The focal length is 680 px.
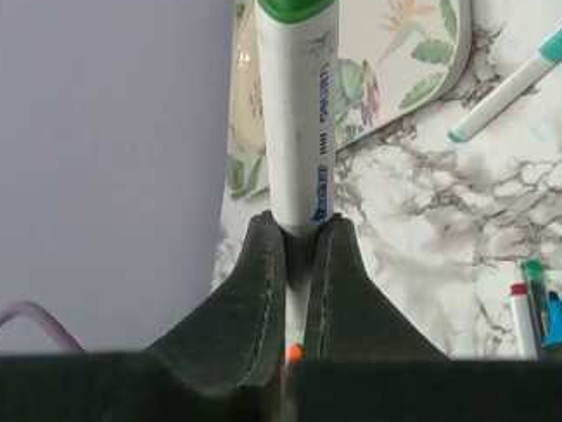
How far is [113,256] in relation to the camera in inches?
34.47

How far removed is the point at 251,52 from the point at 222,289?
2.380 feet

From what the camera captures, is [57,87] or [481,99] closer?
[481,99]

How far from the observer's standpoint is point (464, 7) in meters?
0.437

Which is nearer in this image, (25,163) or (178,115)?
(25,163)

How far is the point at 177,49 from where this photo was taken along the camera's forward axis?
34.52 inches

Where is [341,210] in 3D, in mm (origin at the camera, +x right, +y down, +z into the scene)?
(53, -1, 590)

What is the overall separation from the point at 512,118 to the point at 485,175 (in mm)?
41

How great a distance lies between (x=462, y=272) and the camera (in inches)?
17.01

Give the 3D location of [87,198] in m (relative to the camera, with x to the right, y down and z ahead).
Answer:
(-0.236, -0.017, 0.857)

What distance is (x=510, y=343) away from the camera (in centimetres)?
38.7

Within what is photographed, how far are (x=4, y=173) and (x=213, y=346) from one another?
802 mm

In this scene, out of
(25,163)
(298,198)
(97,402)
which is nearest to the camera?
(97,402)

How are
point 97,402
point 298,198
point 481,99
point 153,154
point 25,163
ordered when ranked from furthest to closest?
point 153,154 → point 25,163 → point 481,99 → point 298,198 → point 97,402

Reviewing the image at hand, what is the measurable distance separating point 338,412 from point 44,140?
2.796 feet

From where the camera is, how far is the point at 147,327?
2.974 feet

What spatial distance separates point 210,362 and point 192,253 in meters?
0.840

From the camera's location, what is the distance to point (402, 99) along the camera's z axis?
50.7 centimetres

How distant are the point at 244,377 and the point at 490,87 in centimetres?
38.6

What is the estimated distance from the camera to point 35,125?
826mm

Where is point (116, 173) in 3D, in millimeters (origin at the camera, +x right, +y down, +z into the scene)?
(-203, -47, 865)

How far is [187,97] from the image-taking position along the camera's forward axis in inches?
34.95
